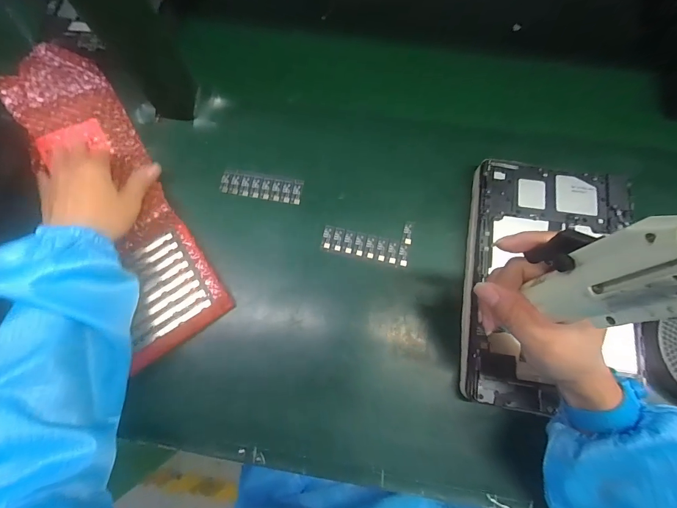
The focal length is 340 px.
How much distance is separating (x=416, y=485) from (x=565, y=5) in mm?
676

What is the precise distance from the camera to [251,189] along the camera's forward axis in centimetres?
38.9

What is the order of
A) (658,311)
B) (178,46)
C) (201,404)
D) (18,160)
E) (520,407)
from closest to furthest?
1. (658,311)
2. (520,407)
3. (201,404)
4. (18,160)
5. (178,46)

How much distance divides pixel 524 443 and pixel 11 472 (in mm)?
404

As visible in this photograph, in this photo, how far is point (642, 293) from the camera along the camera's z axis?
15.2 centimetres

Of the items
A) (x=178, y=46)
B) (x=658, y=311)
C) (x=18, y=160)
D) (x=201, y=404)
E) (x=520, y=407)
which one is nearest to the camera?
(x=658, y=311)

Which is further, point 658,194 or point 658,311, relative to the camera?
point 658,194

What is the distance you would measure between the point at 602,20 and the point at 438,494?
65.8 centimetres

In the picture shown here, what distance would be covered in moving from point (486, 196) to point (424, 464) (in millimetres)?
266

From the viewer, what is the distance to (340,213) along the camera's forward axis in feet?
1.244

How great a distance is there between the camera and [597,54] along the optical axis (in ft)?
1.617

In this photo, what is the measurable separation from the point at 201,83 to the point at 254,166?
0.124 meters

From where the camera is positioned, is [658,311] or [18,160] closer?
[658,311]

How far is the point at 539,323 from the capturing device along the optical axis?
21.3 centimetres

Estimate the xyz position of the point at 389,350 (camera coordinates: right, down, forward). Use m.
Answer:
(0.051, 0.097, 0.342)

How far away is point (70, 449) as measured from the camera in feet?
0.797

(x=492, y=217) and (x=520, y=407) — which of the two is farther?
(x=492, y=217)

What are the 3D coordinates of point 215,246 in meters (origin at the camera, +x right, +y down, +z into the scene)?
(-0.135, -0.008, 0.370)

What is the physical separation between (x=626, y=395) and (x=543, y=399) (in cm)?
6.6

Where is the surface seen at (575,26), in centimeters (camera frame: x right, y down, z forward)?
(36.1, -34.5, 51.5)

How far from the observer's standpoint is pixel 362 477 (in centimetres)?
31.0

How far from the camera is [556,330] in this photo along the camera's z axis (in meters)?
0.211

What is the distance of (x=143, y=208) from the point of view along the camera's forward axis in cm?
36.5
